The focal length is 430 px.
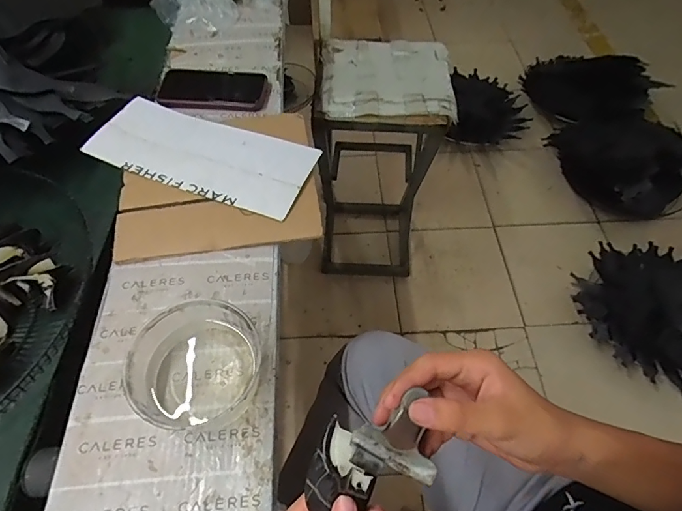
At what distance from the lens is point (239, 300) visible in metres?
0.478

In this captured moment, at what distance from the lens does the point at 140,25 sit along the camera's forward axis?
0.888 m

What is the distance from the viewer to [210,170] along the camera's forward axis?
566 millimetres

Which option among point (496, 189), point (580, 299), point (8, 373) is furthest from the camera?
point (496, 189)

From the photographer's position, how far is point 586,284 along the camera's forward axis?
136.0 cm

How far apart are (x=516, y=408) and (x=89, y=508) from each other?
1.200 feet

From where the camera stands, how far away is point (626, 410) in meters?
1.190

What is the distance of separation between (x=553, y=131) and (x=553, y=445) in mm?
1807

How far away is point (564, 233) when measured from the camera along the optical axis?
60.13 inches

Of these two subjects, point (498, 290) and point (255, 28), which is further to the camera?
point (498, 290)

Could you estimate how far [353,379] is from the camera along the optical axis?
627mm

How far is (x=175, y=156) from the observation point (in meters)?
0.584

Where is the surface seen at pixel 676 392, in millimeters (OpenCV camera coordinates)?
(939, 382, 1196)

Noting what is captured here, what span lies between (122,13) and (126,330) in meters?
0.749

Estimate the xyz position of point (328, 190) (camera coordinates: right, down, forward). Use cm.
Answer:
(-4.0, -20.5, 135.0)

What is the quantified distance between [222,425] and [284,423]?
0.842 meters

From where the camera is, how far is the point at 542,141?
175.6 cm

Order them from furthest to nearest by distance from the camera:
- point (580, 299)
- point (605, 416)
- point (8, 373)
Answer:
point (580, 299) → point (605, 416) → point (8, 373)

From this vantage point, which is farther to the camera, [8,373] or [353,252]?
[353,252]

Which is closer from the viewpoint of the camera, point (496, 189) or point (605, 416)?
point (605, 416)

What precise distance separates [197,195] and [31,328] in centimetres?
24.3

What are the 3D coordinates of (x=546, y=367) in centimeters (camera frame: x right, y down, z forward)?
(61.2, 33.5, 127.2)

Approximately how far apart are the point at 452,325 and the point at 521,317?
0.744 ft
